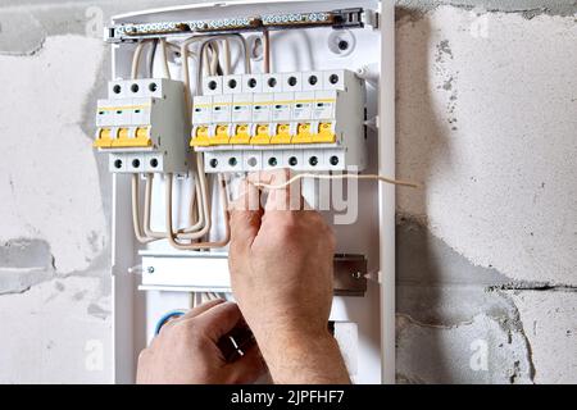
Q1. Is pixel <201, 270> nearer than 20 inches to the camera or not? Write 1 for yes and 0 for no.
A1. 0

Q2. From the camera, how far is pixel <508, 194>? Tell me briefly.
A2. In this image, the depth of pixel <508, 194> is roughly 107.9 centimeters.

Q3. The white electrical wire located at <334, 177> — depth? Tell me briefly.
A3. The distance between the lens and the white electrical wire located at <334, 177> is 101.8 centimeters.

